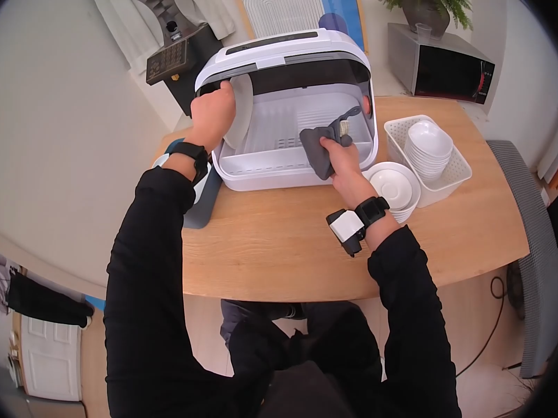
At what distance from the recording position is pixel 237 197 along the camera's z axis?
20.74 inches

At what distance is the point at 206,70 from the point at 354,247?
424 mm

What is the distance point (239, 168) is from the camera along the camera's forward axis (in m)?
0.510

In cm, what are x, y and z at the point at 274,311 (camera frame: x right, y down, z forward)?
(-1.3, 42.6, 81.9)

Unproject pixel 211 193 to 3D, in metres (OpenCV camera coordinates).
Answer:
(-0.167, -0.039, 0.515)

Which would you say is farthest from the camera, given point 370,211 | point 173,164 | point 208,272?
point 208,272

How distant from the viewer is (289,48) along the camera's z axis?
30.3cm

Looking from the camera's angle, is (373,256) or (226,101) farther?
(226,101)

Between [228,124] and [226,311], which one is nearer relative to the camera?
[228,124]

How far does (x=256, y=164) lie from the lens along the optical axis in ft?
1.655

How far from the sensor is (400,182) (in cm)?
35.9

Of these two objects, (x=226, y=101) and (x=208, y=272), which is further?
(x=208, y=272)

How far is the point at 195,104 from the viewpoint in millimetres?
312

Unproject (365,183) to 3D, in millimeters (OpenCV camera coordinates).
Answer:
(133, -38, 310)

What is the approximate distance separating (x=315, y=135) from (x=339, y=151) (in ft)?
0.233

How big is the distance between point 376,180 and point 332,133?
0.121m

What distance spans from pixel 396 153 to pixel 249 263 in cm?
39.8

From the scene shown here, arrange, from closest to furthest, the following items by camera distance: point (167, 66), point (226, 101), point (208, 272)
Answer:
point (226, 101) → point (208, 272) → point (167, 66)

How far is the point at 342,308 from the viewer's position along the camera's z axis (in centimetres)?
59.3

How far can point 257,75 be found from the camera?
1.607 ft

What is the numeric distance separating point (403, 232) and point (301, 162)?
0.294m

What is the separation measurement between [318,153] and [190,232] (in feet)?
1.201

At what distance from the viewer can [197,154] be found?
0.925 feet
